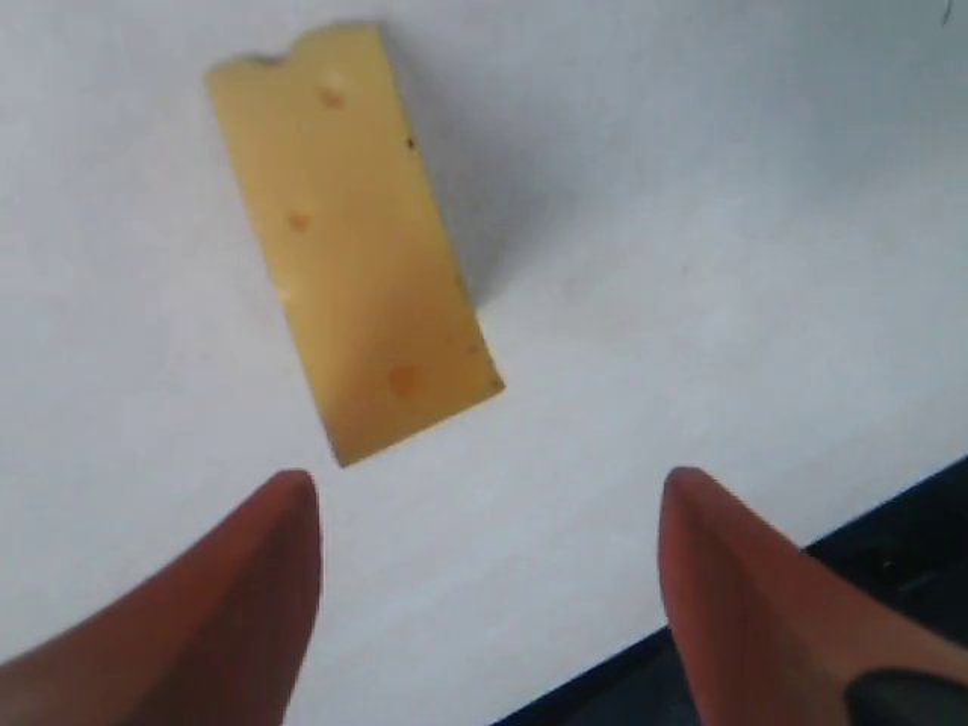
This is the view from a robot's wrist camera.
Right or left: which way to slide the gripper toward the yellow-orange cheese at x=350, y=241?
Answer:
Confirmed: left.
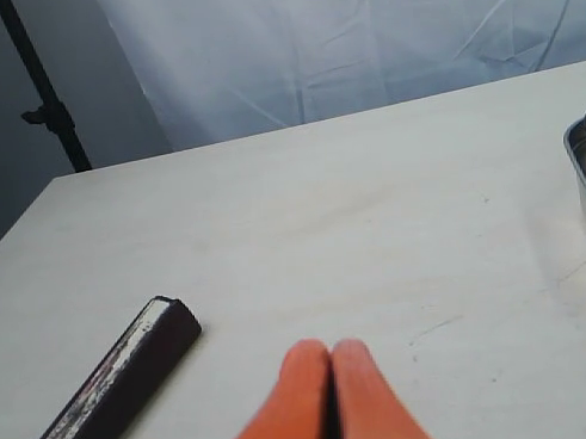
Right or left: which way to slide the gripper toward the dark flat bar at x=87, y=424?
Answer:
Confirmed: left.
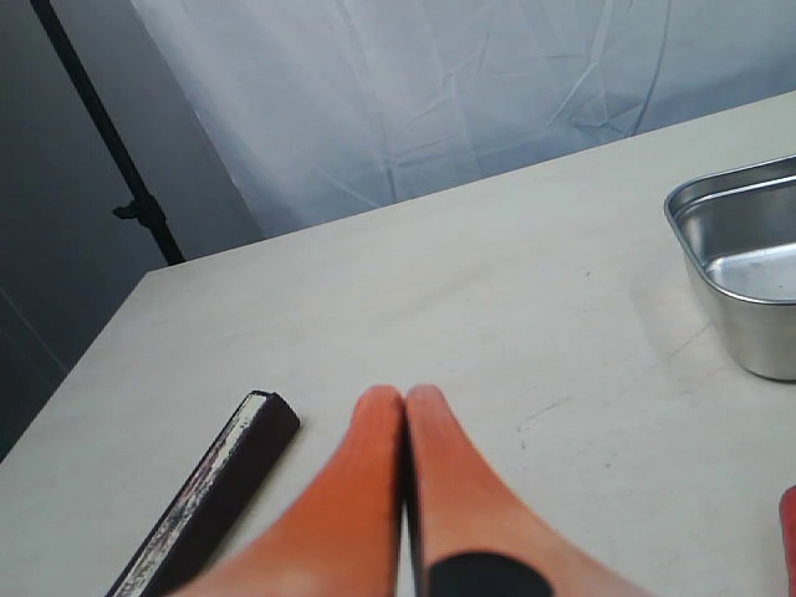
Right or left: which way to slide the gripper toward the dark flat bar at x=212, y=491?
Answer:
Confirmed: left.
